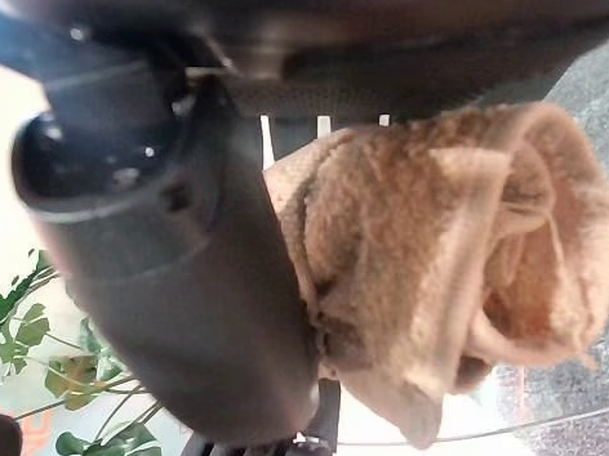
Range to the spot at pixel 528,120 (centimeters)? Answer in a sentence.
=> Along the camera's viewing axis, the spot at pixel 528,120 is 6.7 cm out.
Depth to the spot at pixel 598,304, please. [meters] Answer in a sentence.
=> Relative to the camera, the spot at pixel 598,304 sits at a depth of 0.076 m.
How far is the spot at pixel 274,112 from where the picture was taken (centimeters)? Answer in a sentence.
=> The camera is separated from the spot at pixel 274,112 by 6.6 cm.
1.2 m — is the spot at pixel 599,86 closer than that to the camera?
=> yes
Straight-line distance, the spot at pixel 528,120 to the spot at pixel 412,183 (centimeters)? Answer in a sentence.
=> The real-world distance between the spot at pixel 528,120 and the spot at pixel 412,183 is approximately 2.2 cm.
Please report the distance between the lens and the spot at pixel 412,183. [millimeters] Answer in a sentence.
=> From where the picture was taken, the spot at pixel 412,183 is about 69 mm away.
